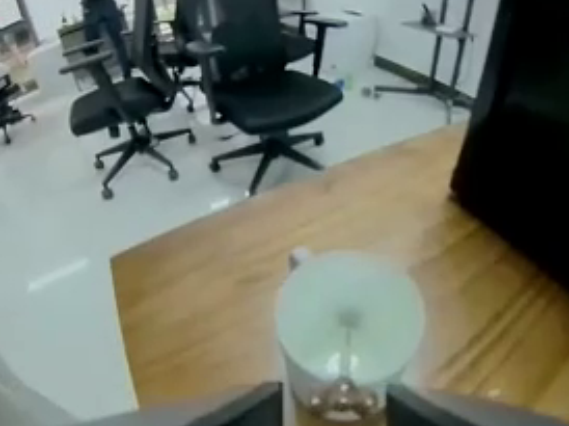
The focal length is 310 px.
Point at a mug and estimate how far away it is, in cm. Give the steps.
Position in the image: (349, 314)
Opposite edges: (276, 333), (421, 338)
Size in pixels = √((421 − 276)² + (338 − 333)²) = 145 px
Physical size ≈ 7.6 cm
Depth = focal length × physical size / size in pixels = 310 × 7.6 / 145 = 16.2 cm
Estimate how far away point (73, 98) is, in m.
2.733
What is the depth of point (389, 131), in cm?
190.8
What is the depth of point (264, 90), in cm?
131.2
